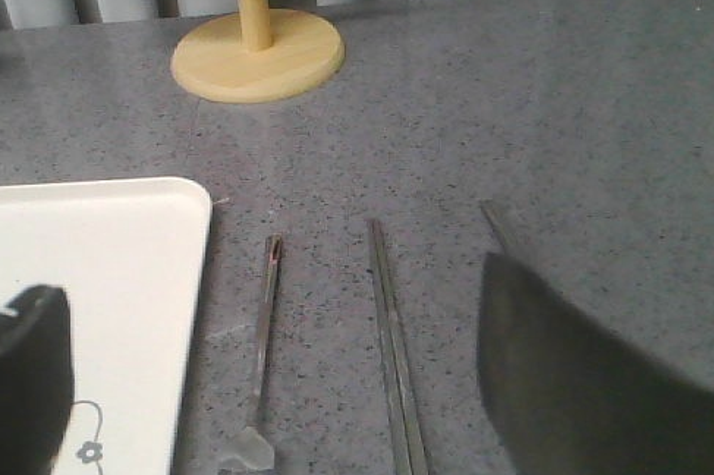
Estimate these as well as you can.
[request] Please state the horizontal and vertical adjustment that aligns the gripper's axis with the fork at [248, 458]. Round it.
[reply] 1 centimetre to the left, then 18 centimetres down
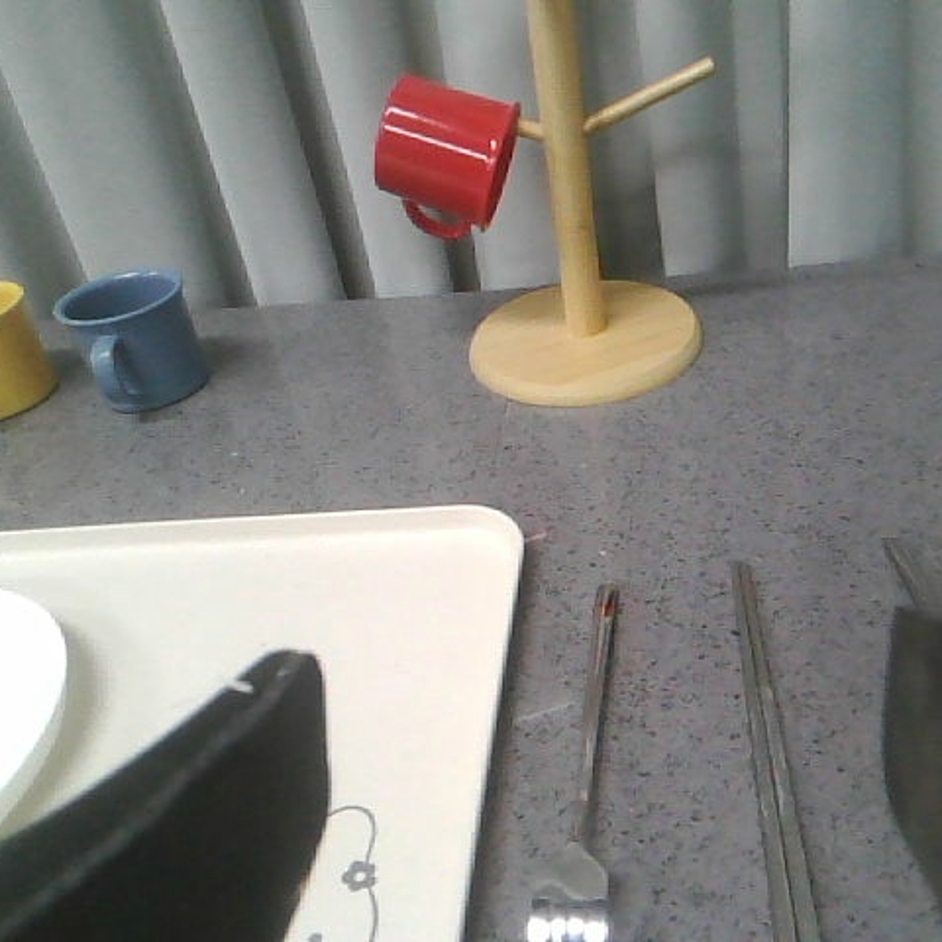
[request] Please state the horizontal and vertical adjustment that aligns the gripper's axis with the fork at [570, 888]. Round it.
[reply] 1 centimetre to the left, then 18 centimetres down
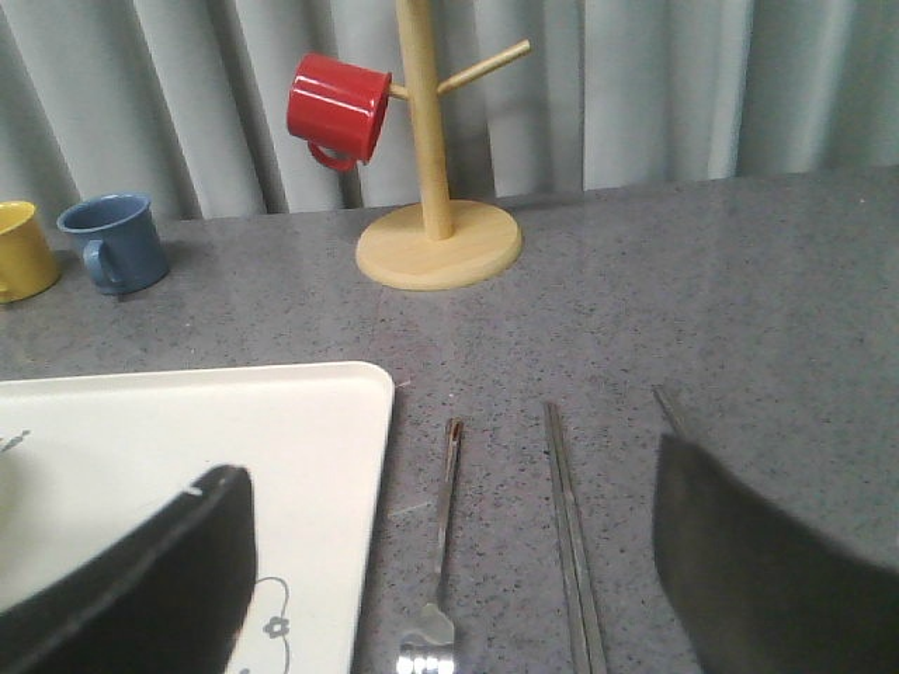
[request] Please state the horizontal and vertical adjustment that aligns the gripper's axis with the fork at [429, 639]. Round it.
[reply] 1 centimetre to the left, then 18 centimetres down
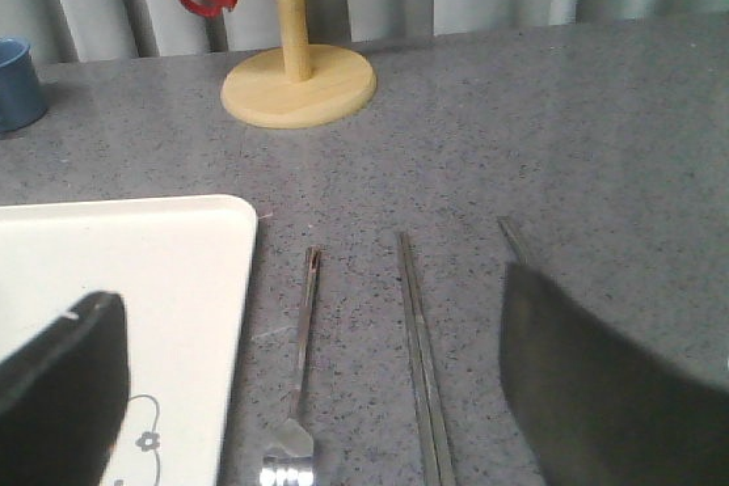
[request] Please state the horizontal and vertical adjustment that aligns the gripper's axis with the fork at [287, 456]. Round it.
[reply] 1 centimetre to the left, then 18 centimetres down
